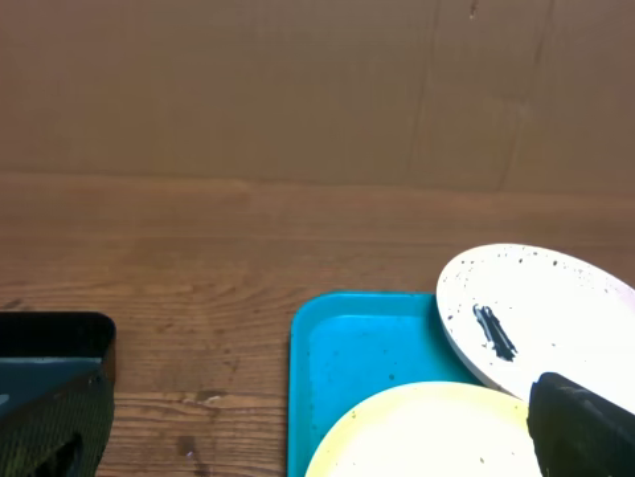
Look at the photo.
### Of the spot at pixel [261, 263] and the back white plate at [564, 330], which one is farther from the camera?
spot at pixel [261, 263]

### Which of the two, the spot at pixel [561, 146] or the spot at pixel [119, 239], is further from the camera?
spot at pixel [561, 146]

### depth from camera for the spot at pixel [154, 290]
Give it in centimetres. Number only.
38.2

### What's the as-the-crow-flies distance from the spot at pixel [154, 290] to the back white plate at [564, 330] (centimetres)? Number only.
35.0

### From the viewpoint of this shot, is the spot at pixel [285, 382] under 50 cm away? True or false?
True.

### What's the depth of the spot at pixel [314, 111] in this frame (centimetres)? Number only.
55.9

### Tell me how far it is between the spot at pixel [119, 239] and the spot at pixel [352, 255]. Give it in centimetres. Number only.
24.5

